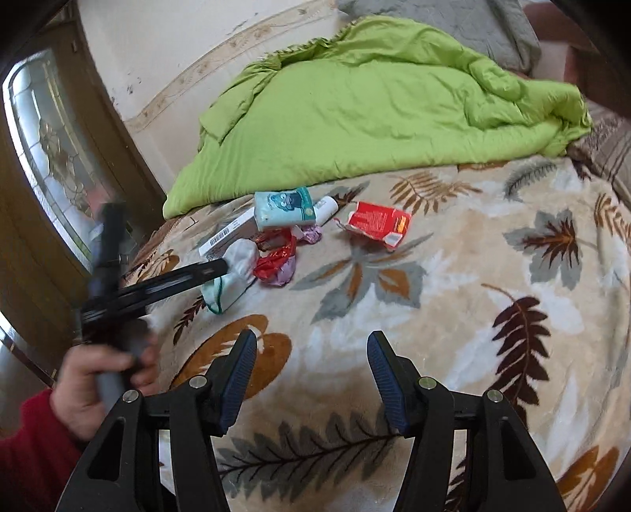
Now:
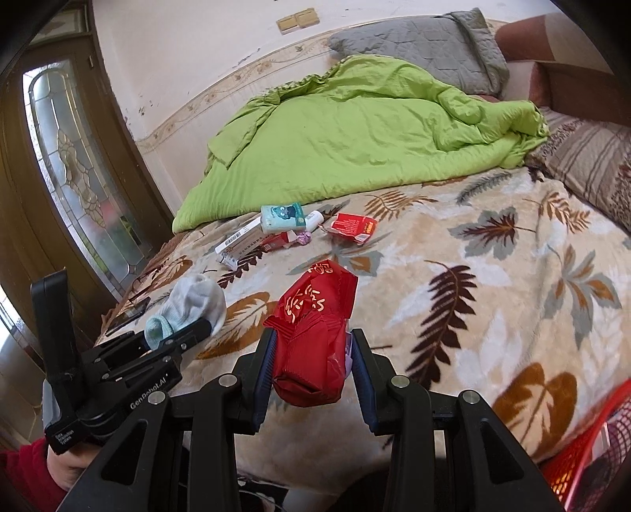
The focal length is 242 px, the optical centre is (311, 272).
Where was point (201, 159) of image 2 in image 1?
[195, 135]
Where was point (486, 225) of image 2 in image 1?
[546, 232]
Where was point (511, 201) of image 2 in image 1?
[565, 201]
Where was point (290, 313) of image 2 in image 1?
moved
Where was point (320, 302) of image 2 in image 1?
moved
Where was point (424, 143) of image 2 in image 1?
[454, 117]
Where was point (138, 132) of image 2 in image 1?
[127, 112]
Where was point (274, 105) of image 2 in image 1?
[274, 71]
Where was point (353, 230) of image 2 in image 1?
[380, 227]
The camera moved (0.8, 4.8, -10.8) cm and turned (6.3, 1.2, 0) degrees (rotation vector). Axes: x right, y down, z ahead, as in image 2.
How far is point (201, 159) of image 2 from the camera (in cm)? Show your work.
Same point in image 1: (195, 135)
Lens distortion: too large to triangulate
Estimated depth ≈ 106.2 cm
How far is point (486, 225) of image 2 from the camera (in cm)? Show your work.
Same point in image 1: (546, 232)
Lens distortion: too large to triangulate
Estimated depth ≈ 30.7 cm
